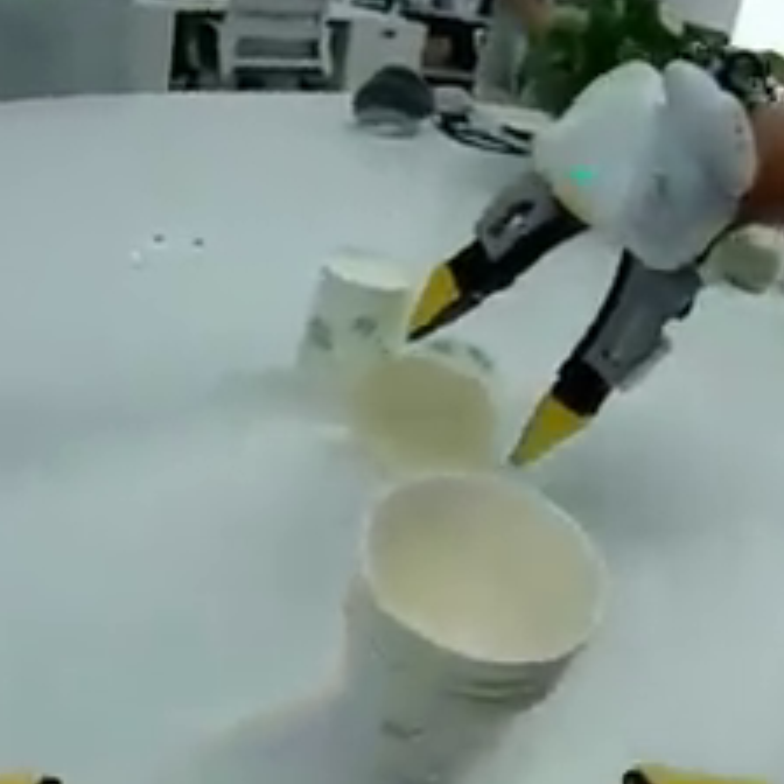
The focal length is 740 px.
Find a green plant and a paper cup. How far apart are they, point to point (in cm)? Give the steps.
Green plant: at (617, 26), depth ~ 71.0 cm
Paper cup: at (362, 306), depth ~ 40.1 cm
Gap across the image ~ 50.4 cm
Depth gap = 71.0 - 40.1 = 30.9 cm
Distance = sqrt(gap across the image**2 + depth gap**2) = sqrt(50.4**2 + 30.9**2) = 59.1 cm
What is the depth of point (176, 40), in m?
2.83
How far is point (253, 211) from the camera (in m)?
0.69
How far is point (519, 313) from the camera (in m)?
0.60
